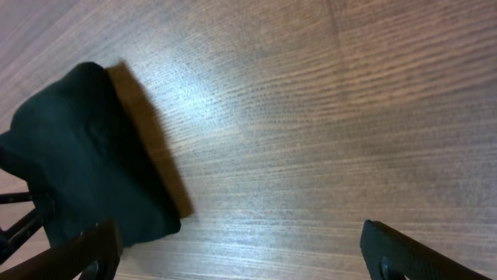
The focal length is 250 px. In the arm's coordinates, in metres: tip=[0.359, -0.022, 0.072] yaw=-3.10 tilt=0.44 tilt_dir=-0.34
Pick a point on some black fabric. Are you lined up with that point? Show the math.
Black fabric: pixel (71, 146)
Where the gripper would land: (297, 161)
Gap right in the image ≈ -0.176 m
Gap up in the image ≈ -0.002 m
Image right, in the arm's axes = (cos(yaw), sin(yaw)) = (cos(-3.10), sin(-3.10)) = (-0.999, -0.042)
Image up, in the arm's axes = (-sin(yaw), cos(yaw)) = (0.042, -0.999)
Move = gap right × image right + gap up × image up = -0.176 × (-0.999, -0.042) + (-0.002) × (0.042, -0.999) = (0.176, 0.009) m
Goal = tip + move = (0.359, -0.022) + (0.176, 0.009) = (0.535, -0.013) m
Length of the move = √(0.176² + 0.009²) = 0.176 m
Lined up (within 0.02 m)? 0.176 ≥ 0.02, so no
